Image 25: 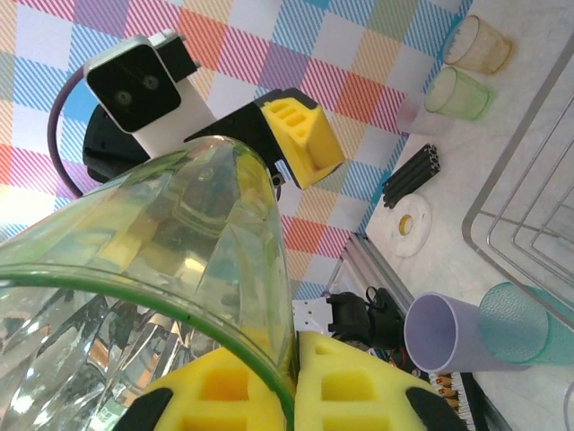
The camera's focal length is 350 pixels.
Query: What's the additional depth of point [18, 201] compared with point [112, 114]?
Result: about 21.4 inches
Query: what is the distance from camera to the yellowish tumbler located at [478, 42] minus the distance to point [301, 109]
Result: about 12.7 inches
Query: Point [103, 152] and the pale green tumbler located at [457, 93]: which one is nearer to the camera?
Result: point [103, 152]
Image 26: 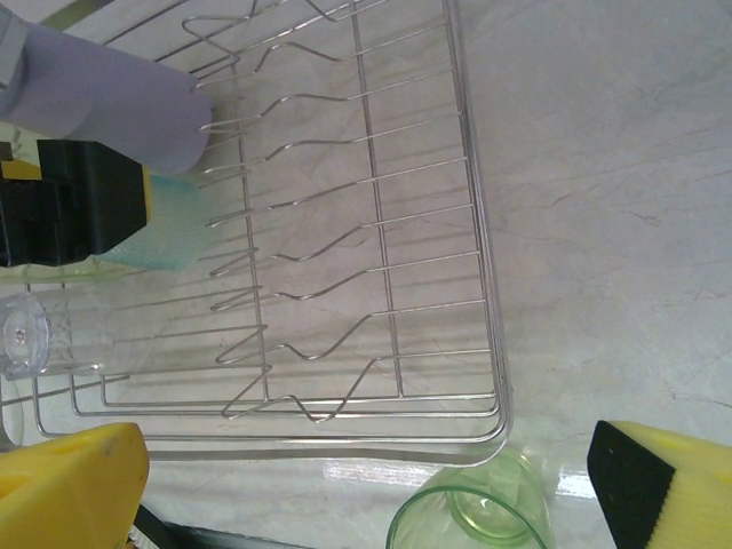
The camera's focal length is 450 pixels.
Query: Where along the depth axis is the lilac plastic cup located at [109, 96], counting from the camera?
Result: about 11.5 inches
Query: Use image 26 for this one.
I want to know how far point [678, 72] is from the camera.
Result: about 10.1 inches
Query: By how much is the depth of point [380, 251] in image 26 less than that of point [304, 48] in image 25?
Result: 14.6 inches
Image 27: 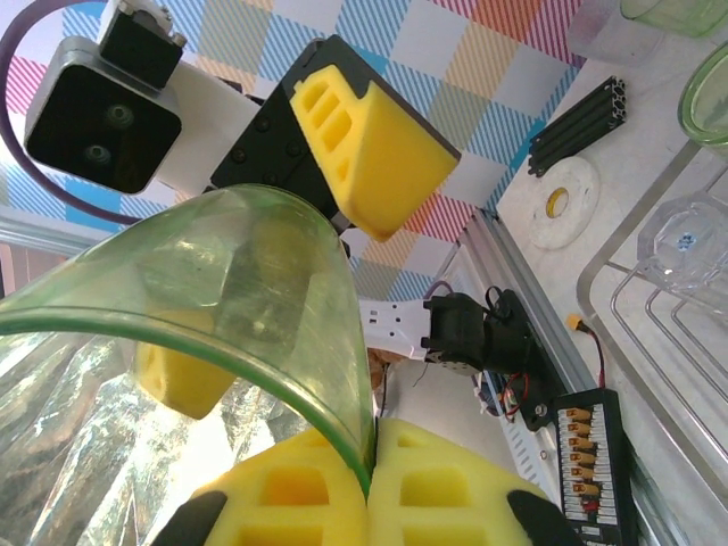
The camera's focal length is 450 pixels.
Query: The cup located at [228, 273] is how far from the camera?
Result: about 3.1 inches
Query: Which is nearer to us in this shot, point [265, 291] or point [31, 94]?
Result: point [265, 291]
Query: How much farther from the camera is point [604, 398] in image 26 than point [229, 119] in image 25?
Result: 2.0 inches
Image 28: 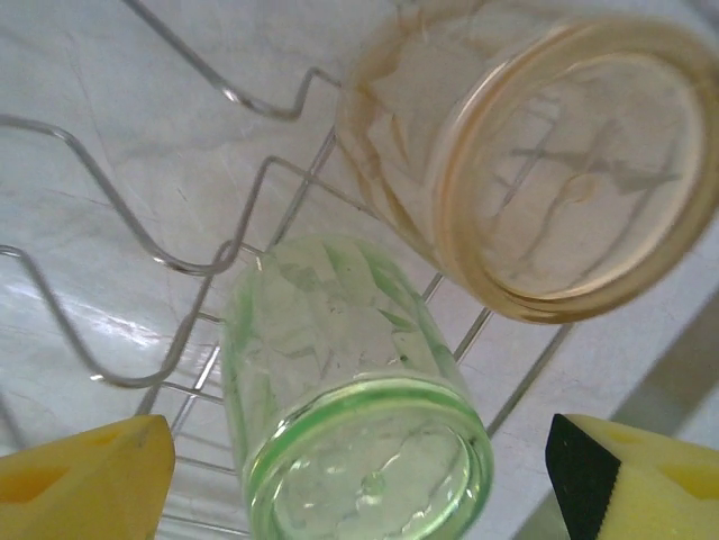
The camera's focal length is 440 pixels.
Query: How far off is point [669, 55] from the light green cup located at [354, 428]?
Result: about 3.3 inches
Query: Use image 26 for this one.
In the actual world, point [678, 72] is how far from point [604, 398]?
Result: about 7.7 inches
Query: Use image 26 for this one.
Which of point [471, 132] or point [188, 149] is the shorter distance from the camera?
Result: point [471, 132]
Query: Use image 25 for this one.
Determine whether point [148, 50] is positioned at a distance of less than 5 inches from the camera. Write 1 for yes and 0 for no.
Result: 0
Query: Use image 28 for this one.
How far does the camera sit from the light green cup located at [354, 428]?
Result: about 3.5 inches
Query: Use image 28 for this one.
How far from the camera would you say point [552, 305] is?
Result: about 3.5 inches
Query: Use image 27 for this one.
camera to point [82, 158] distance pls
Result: about 6.3 inches
